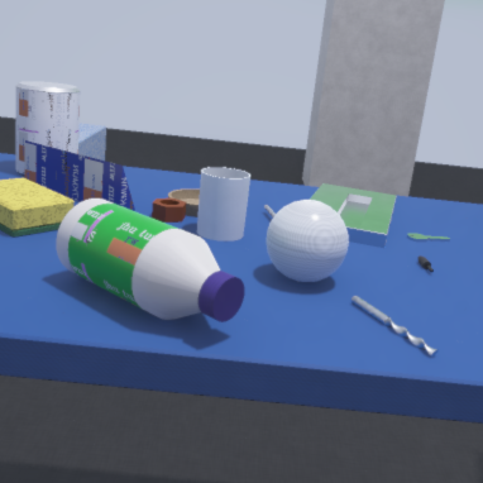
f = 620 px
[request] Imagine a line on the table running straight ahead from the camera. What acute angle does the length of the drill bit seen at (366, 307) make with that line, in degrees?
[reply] 29
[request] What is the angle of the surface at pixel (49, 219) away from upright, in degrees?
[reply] 2
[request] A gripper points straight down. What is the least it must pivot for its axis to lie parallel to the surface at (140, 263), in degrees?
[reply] 25
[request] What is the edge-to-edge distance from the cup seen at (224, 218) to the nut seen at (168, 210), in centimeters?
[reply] 2.4
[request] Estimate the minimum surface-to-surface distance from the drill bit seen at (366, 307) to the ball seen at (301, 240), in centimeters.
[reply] 2.8
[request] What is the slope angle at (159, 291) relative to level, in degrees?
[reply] 88
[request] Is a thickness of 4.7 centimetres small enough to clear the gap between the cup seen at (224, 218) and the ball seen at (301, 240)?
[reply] yep
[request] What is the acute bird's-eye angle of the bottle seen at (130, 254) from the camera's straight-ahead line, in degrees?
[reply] 51
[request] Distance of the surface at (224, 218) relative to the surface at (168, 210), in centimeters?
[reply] 7.2
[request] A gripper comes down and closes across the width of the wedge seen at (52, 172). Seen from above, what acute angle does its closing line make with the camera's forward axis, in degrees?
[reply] 33
